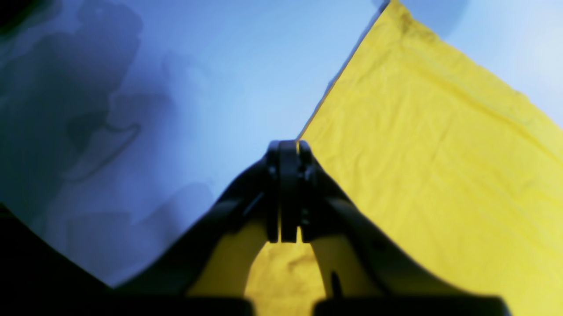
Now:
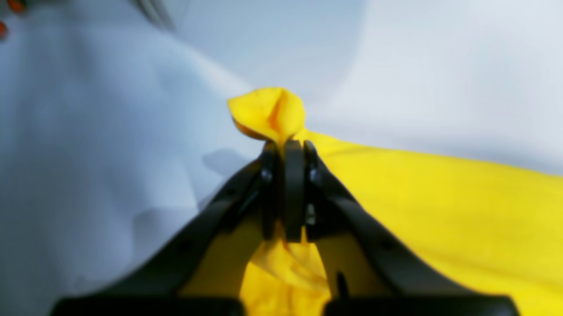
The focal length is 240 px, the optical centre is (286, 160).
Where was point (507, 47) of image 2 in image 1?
[556, 60]
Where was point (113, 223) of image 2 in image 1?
[275, 67]
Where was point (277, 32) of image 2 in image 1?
out of view
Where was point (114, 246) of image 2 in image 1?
[272, 81]
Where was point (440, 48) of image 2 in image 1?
[513, 45]
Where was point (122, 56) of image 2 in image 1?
out of view
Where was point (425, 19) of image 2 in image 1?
[508, 25]
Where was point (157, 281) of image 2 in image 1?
on the gripper
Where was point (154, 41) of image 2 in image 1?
out of view
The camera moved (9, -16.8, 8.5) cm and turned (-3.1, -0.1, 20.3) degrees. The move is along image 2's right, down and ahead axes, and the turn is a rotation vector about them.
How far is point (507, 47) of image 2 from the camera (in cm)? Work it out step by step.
Match in image 1: (556, 60)
Lens distortion: too large to triangulate
Depth by eye: about 22.1 cm
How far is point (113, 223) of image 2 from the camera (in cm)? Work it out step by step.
Match in image 1: (275, 67)
Lens distortion: small
Without the rotation = (275, 67) rotated by (3.1, 0.1, -20.3) degrees = (241, 62)
Disparity in y = 62 - 223 = -161 px
Pixels from centre = 62 - 160 = -98 px
Depth = (focal length * move down - pixels from centre * move ahead) / disparity = (240 * (-16.8) - (-98) * 8.5) / (-161) = (-4032 - (-833)) / (-161) = -3199 / (-161) = 19.9 cm
